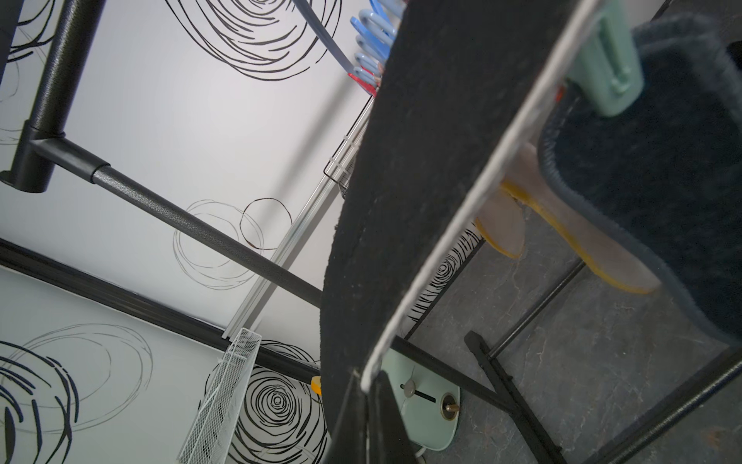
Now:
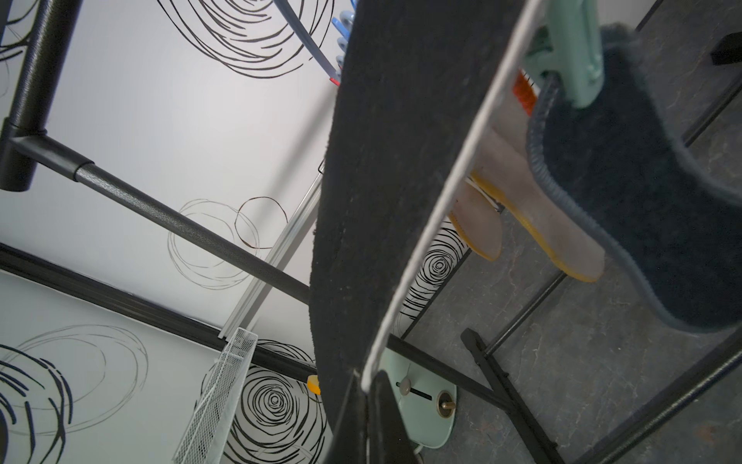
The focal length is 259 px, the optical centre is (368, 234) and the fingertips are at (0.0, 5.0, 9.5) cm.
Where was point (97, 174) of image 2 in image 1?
[113, 176]
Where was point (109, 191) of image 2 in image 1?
[125, 193]
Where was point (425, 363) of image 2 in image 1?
[429, 365]
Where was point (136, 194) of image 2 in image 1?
[151, 196]
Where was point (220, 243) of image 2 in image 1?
[231, 245]
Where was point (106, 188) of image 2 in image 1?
[121, 190]
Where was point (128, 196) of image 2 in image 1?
[143, 197]
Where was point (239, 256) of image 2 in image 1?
[248, 257]
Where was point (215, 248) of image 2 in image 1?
[226, 249]
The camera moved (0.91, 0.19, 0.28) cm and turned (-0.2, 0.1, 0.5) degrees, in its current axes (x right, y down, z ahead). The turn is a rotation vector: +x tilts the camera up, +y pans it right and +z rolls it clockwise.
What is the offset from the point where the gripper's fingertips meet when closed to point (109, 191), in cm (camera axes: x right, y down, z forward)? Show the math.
Same point in image 1: (125, 193)
Lens distortion: small
Without the rotation = (125, 193) rotated by (0.2, -0.1, -0.5) degrees = (124, 194)
Parallax in x = 124 - 109 = 15 px
Pixels from centre = 124 - 368 = -244 px
Depth = (focal length · move right - pixels from centre · move ahead) / parallax = (259 · 0.91 - (-244) · 0.28) / 15 = (235.69 - (-68.32)) / 15 = 304.01 / 15 = 20.3 cm
Right of the camera ≈ -20.3 cm
Down from the camera ≈ -3.2 cm
From the fingertips = (right, down, depth) - fingertips = (-20.3, -3.2, 20.3) - (0.0, 5.0, 9.5) = (-20.3, -8.2, 10.8) cm
Between the fingers? no
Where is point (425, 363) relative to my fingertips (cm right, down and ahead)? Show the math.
Same point in image 1: (429, 365)
Lens distortion: small
Without the rotation = (429, 365) rotated by (0.2, -0.1, -0.5) degrees = (430, 363)
Parallax in x = 430 - 425 = 5 px, too small to triangulate
Depth ≈ 32.2 cm
Right of the camera ≈ 7.1 cm
Down from the camera ≈ 15.0 cm
From the fingertips = (right, down, depth) - fingertips = (7.1, 15.0, 32.2) - (0.0, 5.0, 9.5) = (7.1, 10.0, 22.7) cm
Between the fingers? no
